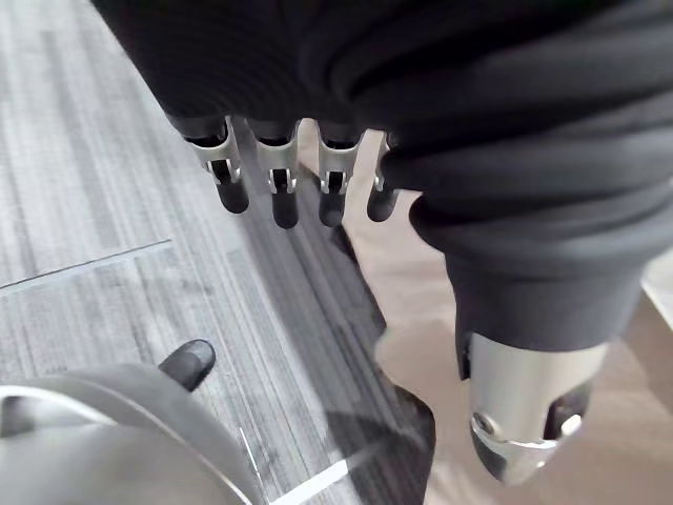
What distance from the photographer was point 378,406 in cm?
59.9

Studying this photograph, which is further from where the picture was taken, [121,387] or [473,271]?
[121,387]

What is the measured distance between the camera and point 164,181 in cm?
63.1

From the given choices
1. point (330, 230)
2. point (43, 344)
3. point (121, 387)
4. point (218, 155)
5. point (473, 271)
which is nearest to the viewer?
point (473, 271)

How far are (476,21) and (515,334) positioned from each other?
56mm

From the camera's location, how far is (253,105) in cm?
8.3

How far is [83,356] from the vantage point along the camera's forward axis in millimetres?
503

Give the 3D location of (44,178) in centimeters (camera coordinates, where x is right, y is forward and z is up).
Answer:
(-54.8, 57.8, 15.4)

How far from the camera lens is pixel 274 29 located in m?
0.060

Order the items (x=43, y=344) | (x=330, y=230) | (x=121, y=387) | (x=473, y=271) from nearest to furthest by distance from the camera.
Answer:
(x=473, y=271)
(x=121, y=387)
(x=43, y=344)
(x=330, y=230)

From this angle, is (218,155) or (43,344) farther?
(43,344)

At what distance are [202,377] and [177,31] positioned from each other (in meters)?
0.540

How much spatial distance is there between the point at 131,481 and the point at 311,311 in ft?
1.569

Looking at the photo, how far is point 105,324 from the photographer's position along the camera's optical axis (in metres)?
0.525

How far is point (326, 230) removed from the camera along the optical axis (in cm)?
69.1

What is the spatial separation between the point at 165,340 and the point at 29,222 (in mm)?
314

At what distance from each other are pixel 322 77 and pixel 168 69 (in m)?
0.037

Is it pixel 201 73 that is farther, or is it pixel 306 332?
pixel 306 332

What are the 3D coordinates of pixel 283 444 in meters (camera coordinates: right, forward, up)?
(-0.105, 0.541, -0.308)

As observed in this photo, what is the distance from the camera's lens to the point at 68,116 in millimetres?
626

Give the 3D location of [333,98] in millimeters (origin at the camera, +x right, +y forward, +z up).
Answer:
(-3, 71, 37)

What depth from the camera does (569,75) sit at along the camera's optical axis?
0.135ft

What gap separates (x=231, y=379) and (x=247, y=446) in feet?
0.363
